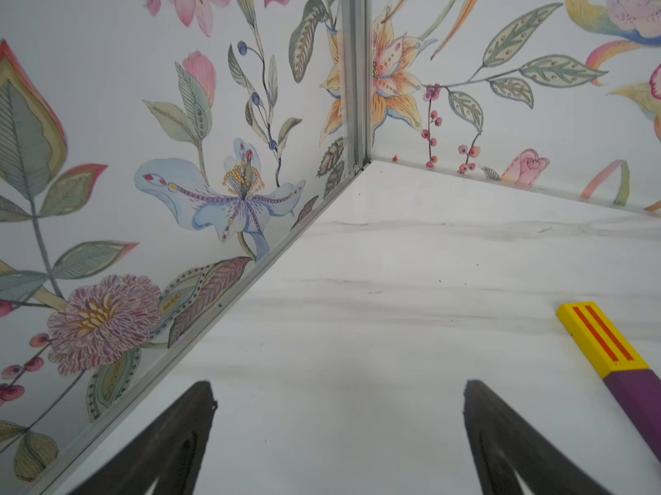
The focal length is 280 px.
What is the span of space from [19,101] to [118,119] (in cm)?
5.3

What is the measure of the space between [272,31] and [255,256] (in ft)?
0.851

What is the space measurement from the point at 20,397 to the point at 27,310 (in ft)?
0.222

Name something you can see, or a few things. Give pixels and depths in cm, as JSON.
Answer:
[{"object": "yellow red-striped wooden block", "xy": [600, 338], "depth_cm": 21.3}]

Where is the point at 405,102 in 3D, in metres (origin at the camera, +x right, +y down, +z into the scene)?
(0.126, -0.229, 0.459)

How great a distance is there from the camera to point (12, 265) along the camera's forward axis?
0.201 metres

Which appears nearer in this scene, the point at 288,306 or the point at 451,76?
the point at 288,306

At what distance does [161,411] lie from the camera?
22.5 cm

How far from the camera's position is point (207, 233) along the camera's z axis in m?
0.325

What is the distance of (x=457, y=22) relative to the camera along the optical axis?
0.366 m

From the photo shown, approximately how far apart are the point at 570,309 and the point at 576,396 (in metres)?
0.069

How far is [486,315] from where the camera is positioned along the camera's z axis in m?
0.253

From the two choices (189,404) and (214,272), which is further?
(214,272)

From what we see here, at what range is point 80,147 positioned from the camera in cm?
21.1

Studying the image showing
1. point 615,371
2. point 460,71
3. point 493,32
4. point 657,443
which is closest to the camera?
point 657,443

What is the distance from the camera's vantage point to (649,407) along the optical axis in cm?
17.7

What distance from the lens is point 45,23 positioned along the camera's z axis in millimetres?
178

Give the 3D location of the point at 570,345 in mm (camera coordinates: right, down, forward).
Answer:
(200, 76, 225)
